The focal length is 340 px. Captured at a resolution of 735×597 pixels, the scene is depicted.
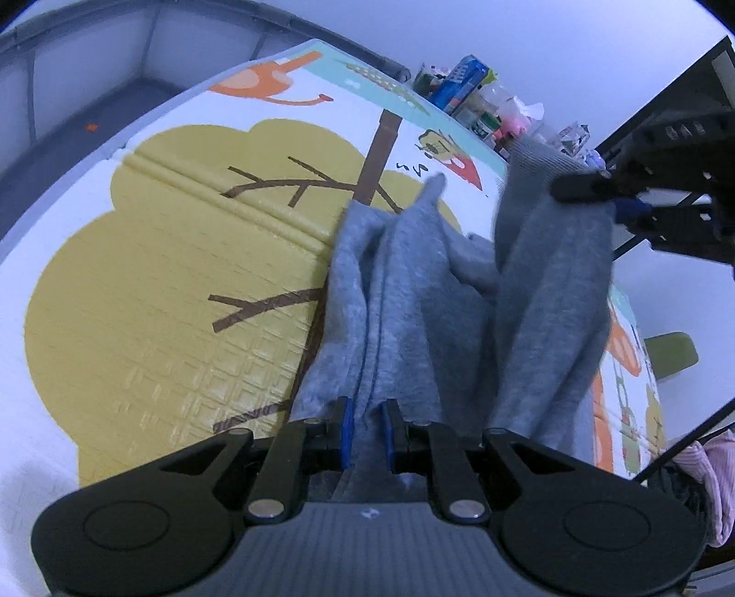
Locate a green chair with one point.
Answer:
(670,353)

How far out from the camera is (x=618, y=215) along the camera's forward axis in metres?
0.163

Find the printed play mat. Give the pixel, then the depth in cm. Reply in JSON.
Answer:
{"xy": [161, 275], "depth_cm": 17.6}

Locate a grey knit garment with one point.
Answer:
[413,294]

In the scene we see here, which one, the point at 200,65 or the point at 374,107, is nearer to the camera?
the point at 374,107

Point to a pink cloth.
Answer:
(708, 473)

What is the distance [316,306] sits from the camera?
0.223m

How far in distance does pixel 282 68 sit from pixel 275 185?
302 mm

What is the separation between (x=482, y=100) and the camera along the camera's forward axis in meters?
0.663

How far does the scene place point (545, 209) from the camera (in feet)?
0.606

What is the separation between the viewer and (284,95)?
1.138ft

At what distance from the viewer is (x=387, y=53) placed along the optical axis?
110.5 cm

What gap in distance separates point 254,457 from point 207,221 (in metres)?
0.184

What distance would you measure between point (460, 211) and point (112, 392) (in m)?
0.401

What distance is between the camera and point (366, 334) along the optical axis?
0.598ft

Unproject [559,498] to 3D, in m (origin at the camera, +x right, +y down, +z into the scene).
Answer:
(0.039, 0.036, 0.055)

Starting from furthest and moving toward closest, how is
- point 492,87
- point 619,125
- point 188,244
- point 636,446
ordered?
1. point 619,125
2. point 492,87
3. point 636,446
4. point 188,244

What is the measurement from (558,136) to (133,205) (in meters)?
1.102

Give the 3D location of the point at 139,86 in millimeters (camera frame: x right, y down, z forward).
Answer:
(-1151, -1183, 1128)

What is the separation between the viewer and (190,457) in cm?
7.4

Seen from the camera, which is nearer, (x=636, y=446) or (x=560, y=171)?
(x=560, y=171)
